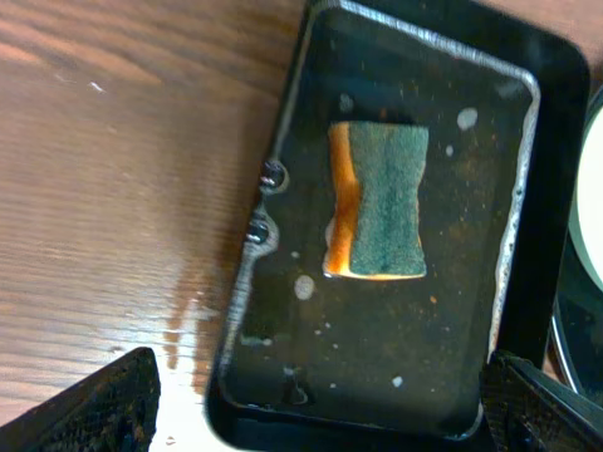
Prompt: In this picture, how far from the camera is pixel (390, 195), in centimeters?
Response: Looks like 23.1 cm.

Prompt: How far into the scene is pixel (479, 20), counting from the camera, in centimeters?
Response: Roughly 24.9 cm.

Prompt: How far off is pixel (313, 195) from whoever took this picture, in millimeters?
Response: Approximately 246 mm.

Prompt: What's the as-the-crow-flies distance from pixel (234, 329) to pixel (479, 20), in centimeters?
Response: 24.0 cm

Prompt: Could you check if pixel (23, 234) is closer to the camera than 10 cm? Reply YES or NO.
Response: NO.

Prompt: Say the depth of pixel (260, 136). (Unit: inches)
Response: Its depth is about 9.7 in.

